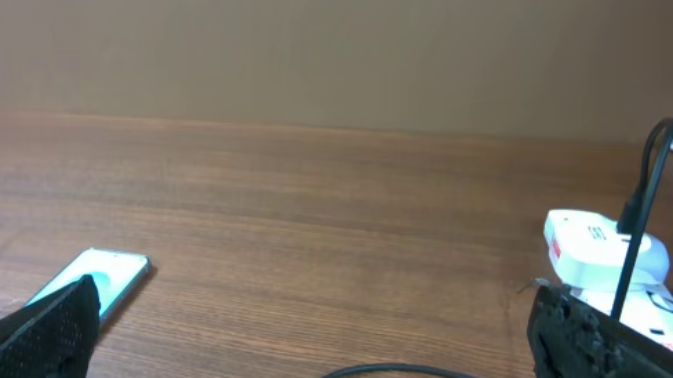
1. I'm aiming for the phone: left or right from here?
left
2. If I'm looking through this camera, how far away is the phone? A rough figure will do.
37 centimeters
